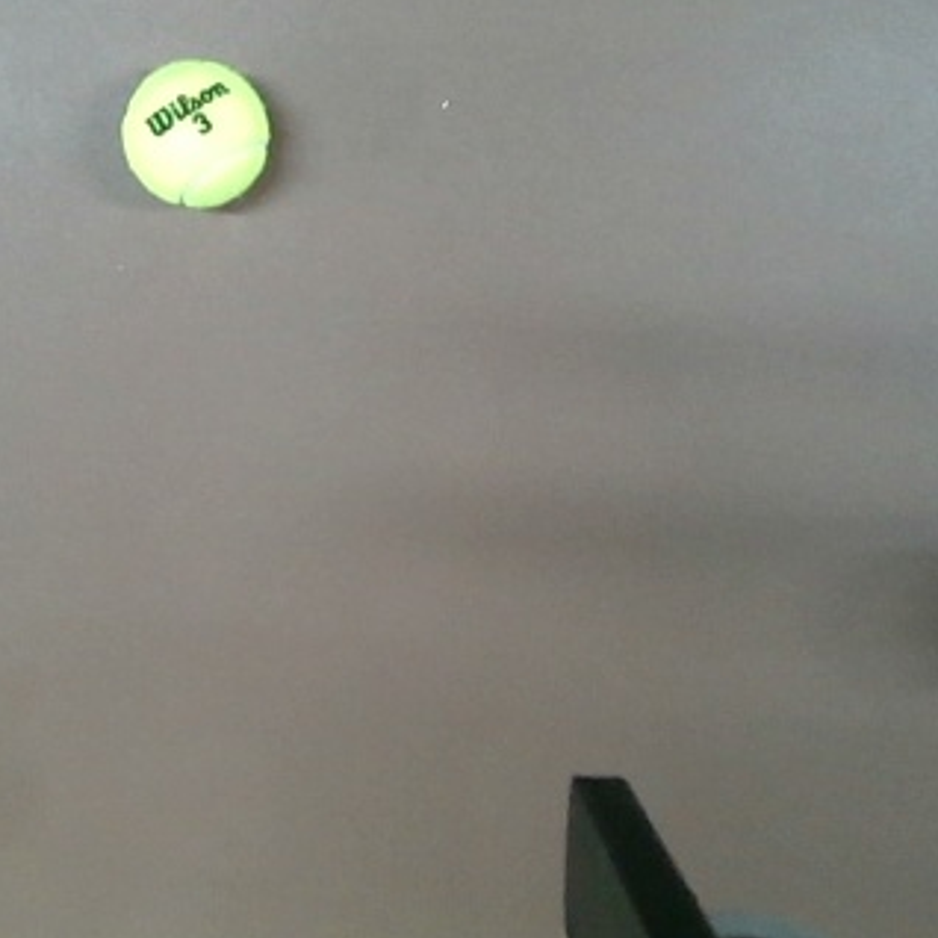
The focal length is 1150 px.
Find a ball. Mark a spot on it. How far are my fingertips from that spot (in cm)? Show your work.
Where the fingertips would meet: pixel (232, 840), depth ≈ 16.4 cm
Ball: pixel (193, 131), depth ≈ 51.5 cm
Ahead = object depth - fingertip depth = 51.5 - 16.4 = 35.1 cm
Right of the fingertips ≈ -4.0 cm
Down from the fingertips ≈ -18.7 cm
Total distance = √(ahead² + right² + down²) = √(35.1² + (-4.0)² + (-18.7)²) = 40.0 cm
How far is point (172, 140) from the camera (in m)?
0.517
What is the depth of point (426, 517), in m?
0.612
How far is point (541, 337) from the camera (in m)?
0.593
